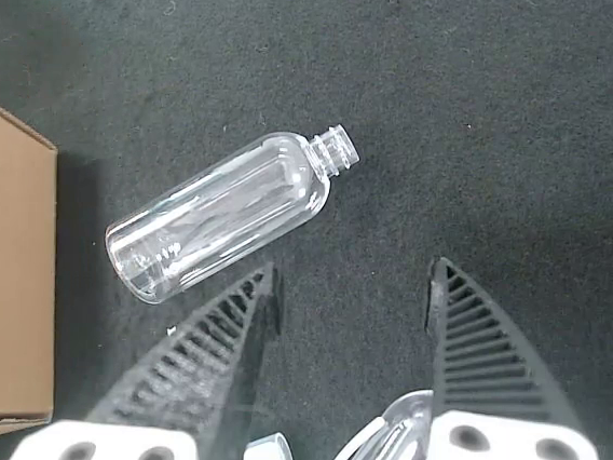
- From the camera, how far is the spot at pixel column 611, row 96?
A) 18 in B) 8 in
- B)
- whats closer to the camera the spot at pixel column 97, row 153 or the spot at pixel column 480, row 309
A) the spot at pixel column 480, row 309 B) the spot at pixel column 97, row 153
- A)
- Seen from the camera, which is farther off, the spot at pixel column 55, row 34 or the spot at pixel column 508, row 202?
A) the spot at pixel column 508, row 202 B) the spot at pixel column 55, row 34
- B)
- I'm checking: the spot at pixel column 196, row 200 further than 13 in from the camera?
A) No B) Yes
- A)
